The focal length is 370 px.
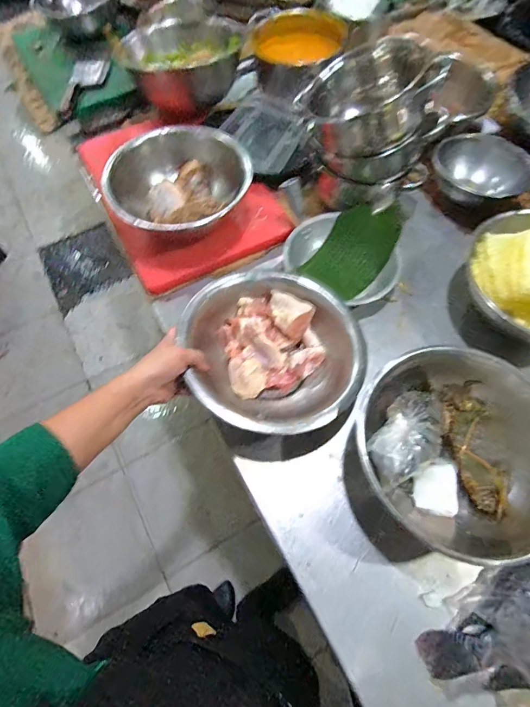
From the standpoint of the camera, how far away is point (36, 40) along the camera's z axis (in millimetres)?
987

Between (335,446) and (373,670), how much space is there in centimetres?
26.5

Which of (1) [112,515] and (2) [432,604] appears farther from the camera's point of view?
(1) [112,515]

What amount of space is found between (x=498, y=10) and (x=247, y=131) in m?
1.984

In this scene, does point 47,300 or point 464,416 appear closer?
point 464,416

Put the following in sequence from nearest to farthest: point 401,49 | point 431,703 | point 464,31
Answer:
point 431,703, point 401,49, point 464,31

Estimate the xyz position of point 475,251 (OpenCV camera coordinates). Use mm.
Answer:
(342, -166, 600)

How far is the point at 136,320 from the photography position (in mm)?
1621

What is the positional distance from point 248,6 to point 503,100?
0.713 m

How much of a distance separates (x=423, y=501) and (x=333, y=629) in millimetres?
197

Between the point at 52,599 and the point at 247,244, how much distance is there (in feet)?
4.271

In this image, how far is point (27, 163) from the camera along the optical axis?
7.025 feet

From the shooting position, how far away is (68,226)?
1.930 meters

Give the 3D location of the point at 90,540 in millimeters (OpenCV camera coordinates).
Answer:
(-610, 656, 1292)

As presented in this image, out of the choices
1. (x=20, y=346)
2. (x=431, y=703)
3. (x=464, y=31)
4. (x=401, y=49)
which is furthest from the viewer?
(x=20, y=346)

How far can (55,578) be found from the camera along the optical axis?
1.229 m

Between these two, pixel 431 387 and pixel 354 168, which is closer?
pixel 431 387

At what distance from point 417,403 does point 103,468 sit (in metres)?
1.251

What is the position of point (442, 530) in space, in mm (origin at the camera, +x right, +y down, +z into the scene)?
(235, 235, 489)

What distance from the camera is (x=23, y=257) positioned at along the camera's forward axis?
6.020 feet

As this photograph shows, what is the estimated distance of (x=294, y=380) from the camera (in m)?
0.573

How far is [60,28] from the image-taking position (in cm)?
99.1

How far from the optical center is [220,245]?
2.454ft
